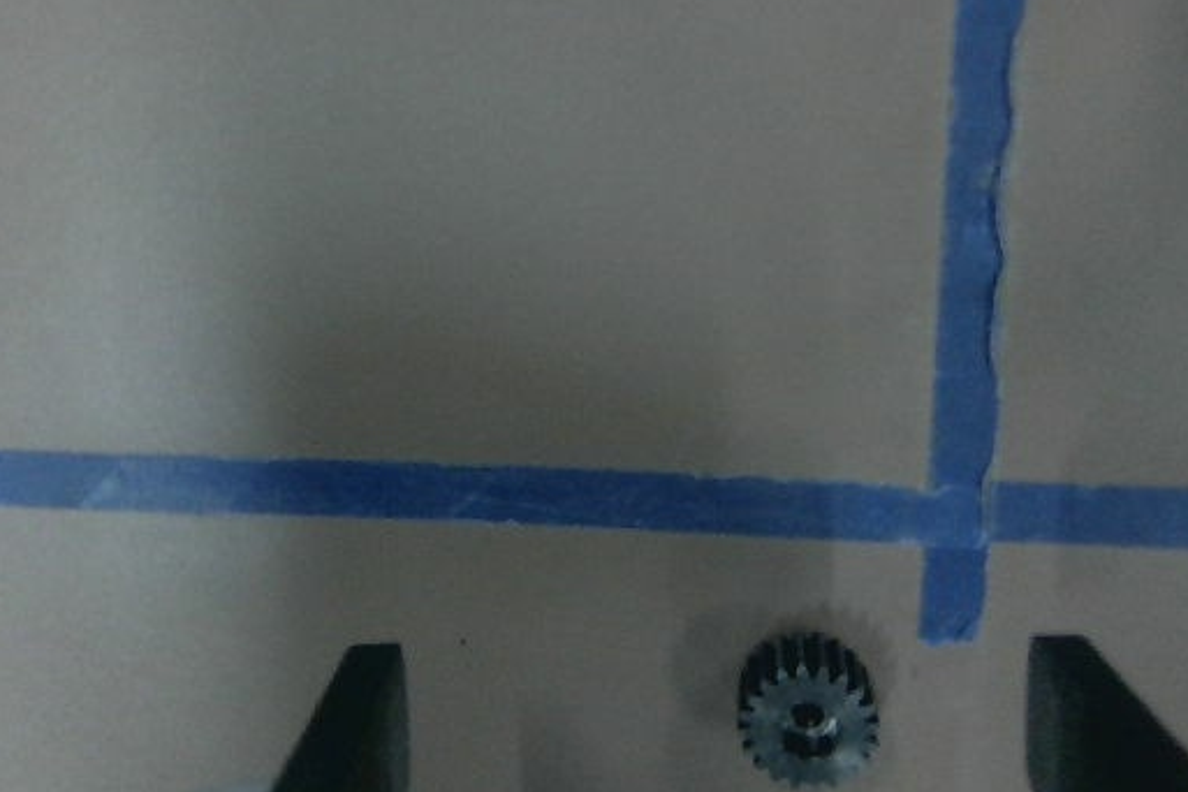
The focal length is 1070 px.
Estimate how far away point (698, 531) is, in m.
0.17
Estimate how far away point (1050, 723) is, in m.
0.14
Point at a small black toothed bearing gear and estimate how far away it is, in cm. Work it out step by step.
Position in the image: (809, 712)
Opposite edges: (803, 633), (813, 783)
Span in the image = √((813 - 803)² + (783 - 633)²) = 150 px
Actual span ≈ 2.2 cm
Depth = focal length · actual span / span in the image = 1070 · 2.2 / 150 = 15.7 cm
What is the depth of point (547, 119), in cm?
16.4
